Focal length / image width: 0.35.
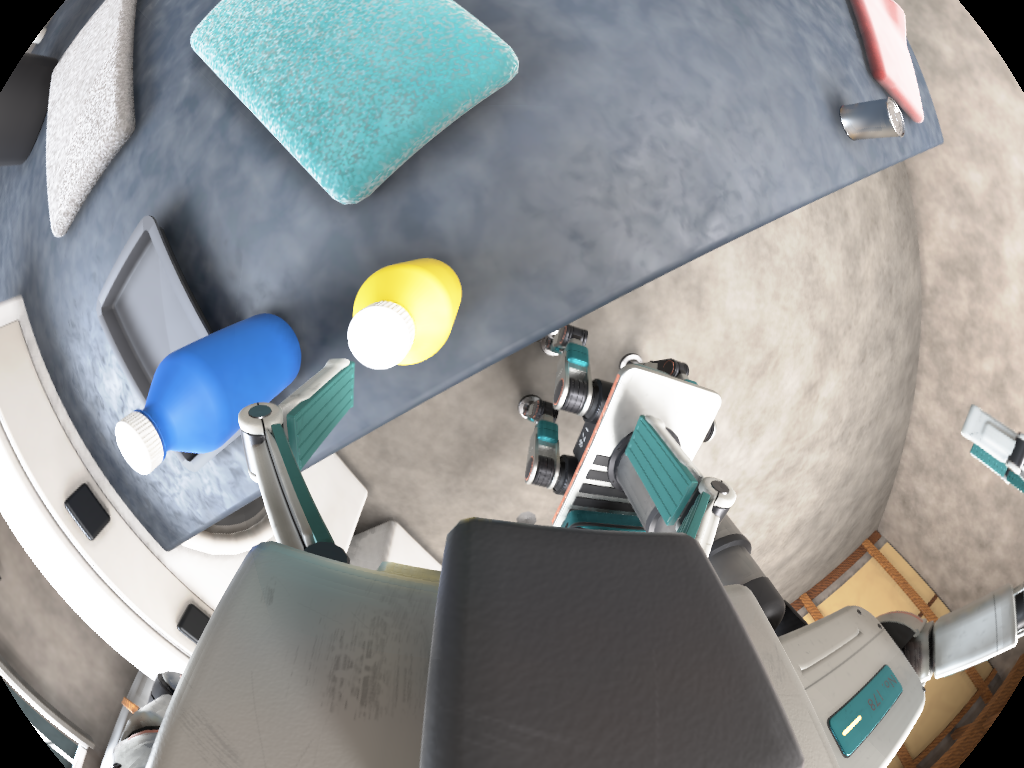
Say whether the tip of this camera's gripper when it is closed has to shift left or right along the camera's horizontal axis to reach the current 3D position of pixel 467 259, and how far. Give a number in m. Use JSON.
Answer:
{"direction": "left", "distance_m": 0.036}

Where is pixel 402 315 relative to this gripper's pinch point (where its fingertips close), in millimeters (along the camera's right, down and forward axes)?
(-48, -48, -1)

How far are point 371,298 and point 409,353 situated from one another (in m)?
0.041

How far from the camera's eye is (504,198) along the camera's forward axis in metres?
0.309

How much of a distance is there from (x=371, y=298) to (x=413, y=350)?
0.135 feet

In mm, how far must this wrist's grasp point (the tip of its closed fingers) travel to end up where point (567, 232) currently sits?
232

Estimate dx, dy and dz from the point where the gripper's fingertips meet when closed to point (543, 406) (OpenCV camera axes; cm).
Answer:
(9.9, 5.3, 86.7)

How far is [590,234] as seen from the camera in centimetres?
32.9

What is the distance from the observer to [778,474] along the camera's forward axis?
5.498ft

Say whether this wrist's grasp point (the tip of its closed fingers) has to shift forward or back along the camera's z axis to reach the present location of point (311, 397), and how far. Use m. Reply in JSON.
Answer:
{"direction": "back", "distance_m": 0.053}

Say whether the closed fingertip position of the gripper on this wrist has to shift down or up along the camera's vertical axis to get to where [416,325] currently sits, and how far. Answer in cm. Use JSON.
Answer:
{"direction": "up", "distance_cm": 4.7}

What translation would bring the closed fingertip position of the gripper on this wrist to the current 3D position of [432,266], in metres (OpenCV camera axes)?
(-0.052, -0.100, 0.078)

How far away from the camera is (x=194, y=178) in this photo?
248 millimetres

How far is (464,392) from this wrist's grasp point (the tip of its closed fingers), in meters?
1.138

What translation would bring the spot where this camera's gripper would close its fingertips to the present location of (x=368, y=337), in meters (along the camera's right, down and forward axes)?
(-0.066, -0.037, -0.002)

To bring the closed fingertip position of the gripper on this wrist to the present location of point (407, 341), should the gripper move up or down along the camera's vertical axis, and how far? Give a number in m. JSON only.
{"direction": "up", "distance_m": 0.034}

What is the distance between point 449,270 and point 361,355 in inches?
6.16

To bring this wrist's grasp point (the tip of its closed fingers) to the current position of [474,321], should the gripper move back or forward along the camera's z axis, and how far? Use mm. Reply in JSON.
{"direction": "forward", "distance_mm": 180}

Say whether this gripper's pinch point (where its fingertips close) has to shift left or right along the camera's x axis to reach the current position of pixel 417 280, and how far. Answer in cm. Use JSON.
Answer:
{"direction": "left", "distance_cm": 5.1}

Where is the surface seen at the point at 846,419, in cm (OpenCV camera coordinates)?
(222.5, 23.6, 160.9)
